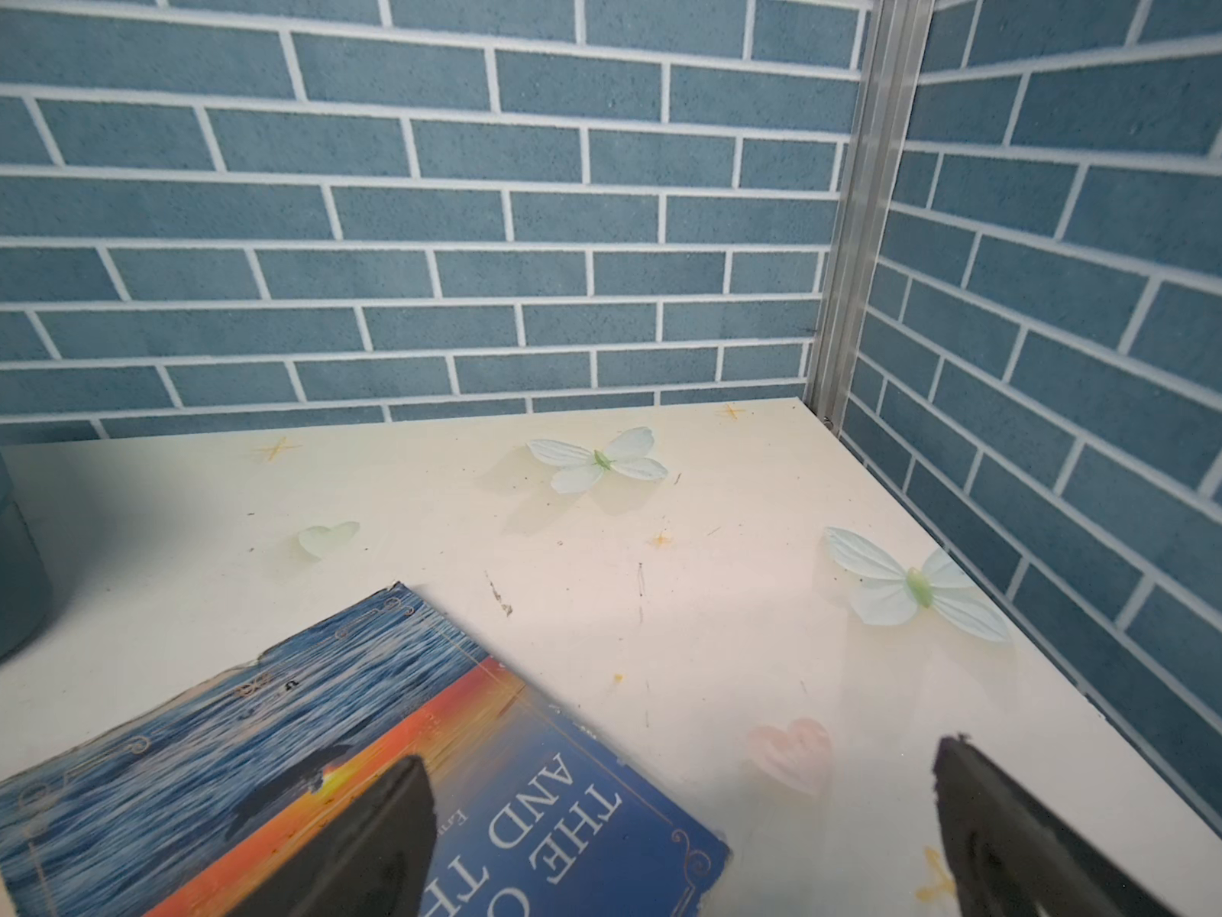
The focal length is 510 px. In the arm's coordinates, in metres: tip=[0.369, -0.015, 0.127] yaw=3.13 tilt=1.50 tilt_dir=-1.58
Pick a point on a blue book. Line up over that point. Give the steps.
Blue book: pixel (163, 816)
Where the gripper would land: below the picture
Error right in the picture ~ -0.174 m
Error up in the picture ~ 0.039 m
Picture right, in the arm's axes = (cos(yaw), sin(yaw)) = (cos(3.13), sin(3.13)) = (-1.000, 0.012)
Picture up, in the arm's axes = (-sin(yaw), cos(yaw)) = (-0.012, -1.000)
Move = error right * picture right + error up * picture up = -0.174 * (-1.000, 0.012) + 0.039 * (-0.012, -1.000) = (0.174, -0.041) m
Goal = tip + move = (0.369, -0.015) + (0.174, -0.041) = (0.543, -0.056) m
Distance to move = sqrt(0.174**2 + (-0.041)**2) = 0.179 m
Lined up already (within 0.02 m)? 0.179 >= 0.02, so no
